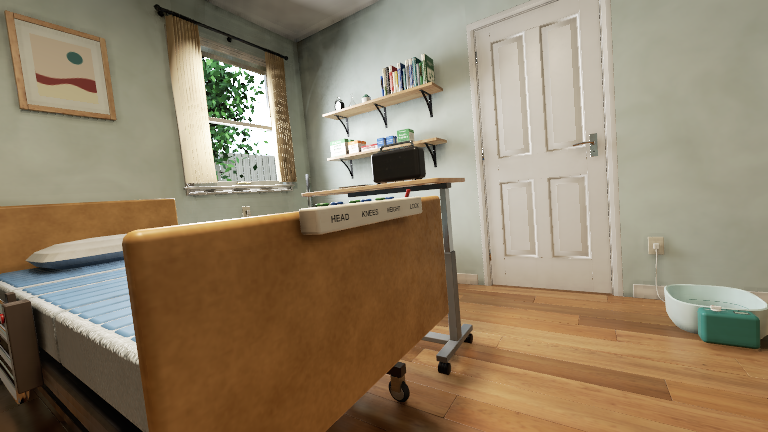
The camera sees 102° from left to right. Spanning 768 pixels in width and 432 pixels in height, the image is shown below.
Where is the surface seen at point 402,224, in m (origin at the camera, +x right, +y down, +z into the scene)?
(0.054, 0.025, 0.910)

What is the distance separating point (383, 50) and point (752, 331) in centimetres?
294.4

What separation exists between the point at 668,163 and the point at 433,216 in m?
1.739

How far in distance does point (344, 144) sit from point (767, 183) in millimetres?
2781

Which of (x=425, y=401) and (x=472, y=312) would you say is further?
(x=472, y=312)

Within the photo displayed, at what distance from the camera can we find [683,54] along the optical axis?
1788mm

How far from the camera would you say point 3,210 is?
1.607 m

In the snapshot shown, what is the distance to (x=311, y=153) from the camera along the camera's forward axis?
3.460m

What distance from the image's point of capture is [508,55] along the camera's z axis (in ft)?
7.549

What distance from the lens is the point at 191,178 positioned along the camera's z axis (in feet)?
7.793

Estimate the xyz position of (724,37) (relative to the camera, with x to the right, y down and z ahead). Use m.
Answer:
(1.839, -0.964, 1.695)

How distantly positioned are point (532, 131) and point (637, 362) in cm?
154.5

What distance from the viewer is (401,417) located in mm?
1126

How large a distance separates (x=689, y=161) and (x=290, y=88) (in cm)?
330.5

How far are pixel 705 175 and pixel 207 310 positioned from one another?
2.505 m

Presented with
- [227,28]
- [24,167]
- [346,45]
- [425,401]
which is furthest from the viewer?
[346,45]

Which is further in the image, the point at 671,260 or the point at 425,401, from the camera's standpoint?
the point at 671,260

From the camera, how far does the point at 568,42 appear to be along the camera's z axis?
2094 mm

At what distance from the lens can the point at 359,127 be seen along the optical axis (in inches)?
120.91

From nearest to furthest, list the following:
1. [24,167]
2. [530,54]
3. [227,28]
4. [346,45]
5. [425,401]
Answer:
[425,401] < [24,167] < [530,54] < [227,28] < [346,45]

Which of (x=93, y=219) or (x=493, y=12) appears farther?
(x=493, y=12)

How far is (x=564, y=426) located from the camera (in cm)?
101.7

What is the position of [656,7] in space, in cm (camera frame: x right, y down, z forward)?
(158.8, -121.5, 182.9)
